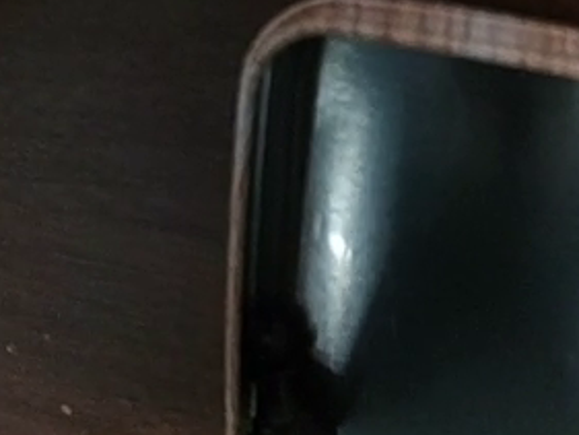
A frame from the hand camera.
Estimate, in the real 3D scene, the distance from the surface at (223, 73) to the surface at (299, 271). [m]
0.031
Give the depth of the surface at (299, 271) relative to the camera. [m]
0.105
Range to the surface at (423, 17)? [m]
0.084
